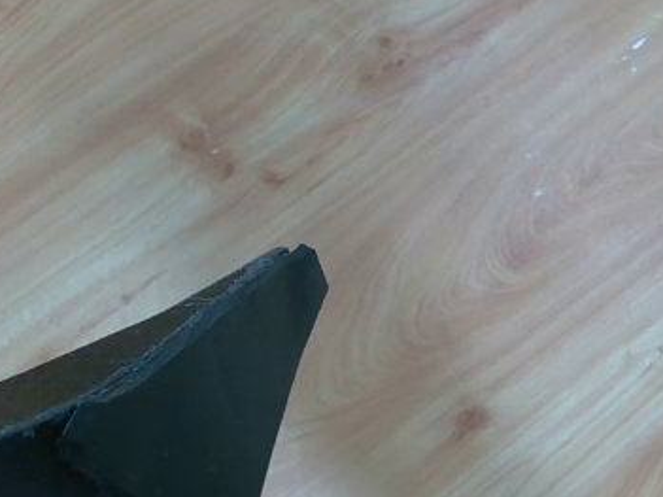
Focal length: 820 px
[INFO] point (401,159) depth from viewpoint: 372 millimeters.
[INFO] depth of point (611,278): 382 millimeters.
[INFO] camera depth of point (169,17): 362 millimeters.
